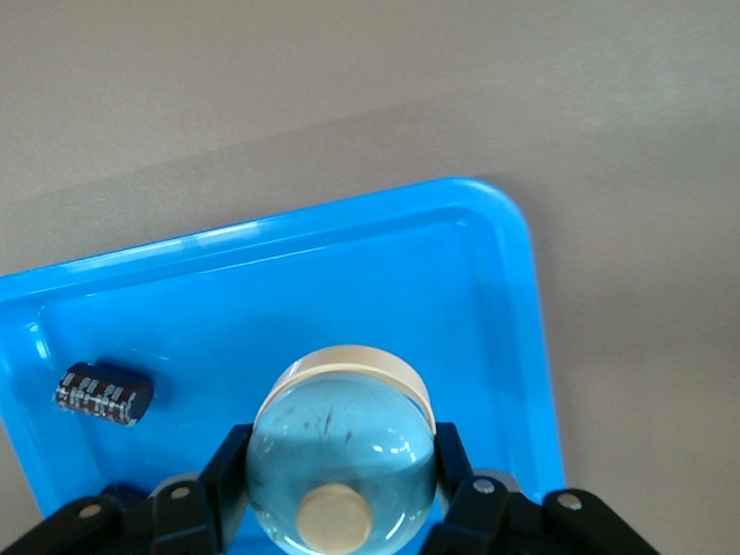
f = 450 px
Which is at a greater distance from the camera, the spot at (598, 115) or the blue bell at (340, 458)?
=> the spot at (598, 115)
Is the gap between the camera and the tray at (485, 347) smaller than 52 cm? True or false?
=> true
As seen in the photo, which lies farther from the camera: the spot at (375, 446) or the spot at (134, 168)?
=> the spot at (134, 168)
